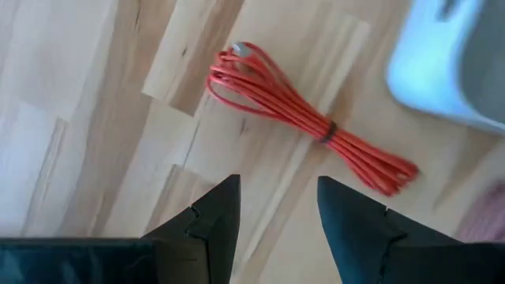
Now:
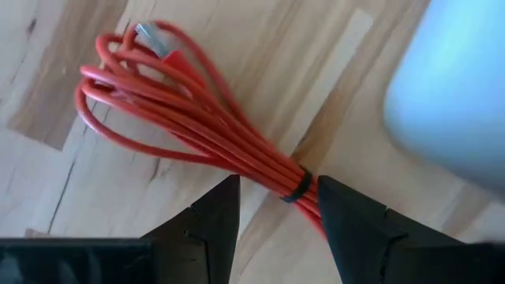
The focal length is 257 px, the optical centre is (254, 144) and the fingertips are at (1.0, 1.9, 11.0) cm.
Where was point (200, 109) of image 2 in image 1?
[267, 85]
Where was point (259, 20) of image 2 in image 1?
[301, 31]
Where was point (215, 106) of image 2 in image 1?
[275, 82]
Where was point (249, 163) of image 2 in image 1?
[297, 117]
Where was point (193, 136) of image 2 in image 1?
[266, 99]
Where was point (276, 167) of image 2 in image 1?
[314, 120]
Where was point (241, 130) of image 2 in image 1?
[292, 94]
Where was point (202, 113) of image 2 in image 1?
[270, 85]
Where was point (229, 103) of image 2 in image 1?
[284, 80]
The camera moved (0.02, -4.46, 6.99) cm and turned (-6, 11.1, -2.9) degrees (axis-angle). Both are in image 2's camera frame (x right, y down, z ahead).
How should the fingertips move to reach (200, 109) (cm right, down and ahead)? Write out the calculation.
Same point in image 1: (267, 85)
Lens distortion: small
Corrected for the turn = (267, 85) rotated by (6, -11.1, 2.9) degrees = (220, 55)
Shift in y = 55 - 109 = -54 px
Pixels from centre = 55 - 144 = -89 px
Depth = (focal length · move down - pixels from centre · move ahead) / shift = (257 · (-4.46) - (-89) · 6.99) / (-54) = (-1146.22 - (-622.11)) / (-54) = -524.11 / (-54) = 9.7 cm
Right of the camera = (x - centre x) · depth / focal length = (200 - 254) · 9.7 / 257 = -2.0 cm
Down from the camera = (y - centre y) · depth / focal length = (109 - 144) · 9.7 / 257 = -1.3 cm
From the fingertips = (right, down, depth) - fingertips = (-2.0, -1.3, 9.7) - (1.0, 1.9, 11.0) = (-3.0, -3.2, -1.3) cm
Between the fingers? no
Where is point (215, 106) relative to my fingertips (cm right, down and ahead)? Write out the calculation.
Same point in image 1: (275, 82)
Lens distortion: small
Corrected for the turn = (275, 82) rotated by (6, -11.1, 2.9) degrees = (229, 52)
Shift in y = 52 - 106 = -54 px
Pixels from centre = 52 - 144 = -92 px
Depth = (focal length · move down - pixels from centre · move ahead) / shift = (257 · (-4.46) - (-92) · 6.99) / (-54) = (-1146.22 - (-643.08)) / (-54) = -503.14 / (-54) = 9.3 cm
Right of the camera = (x - centre x) · depth / focal length = (215 - 254) · 9.3 / 257 = -1.4 cm
Down from the camera = (y - centre y) · depth / focal length = (106 - 144) · 9.3 / 257 = -1.4 cm
From the fingertips = (right, down, depth) - fingertips = (-1.4, -1.4, 9.3) - (1.0, 1.9, 11.0) = (-2.4, -3.3, -1.7) cm
Between the fingers? no
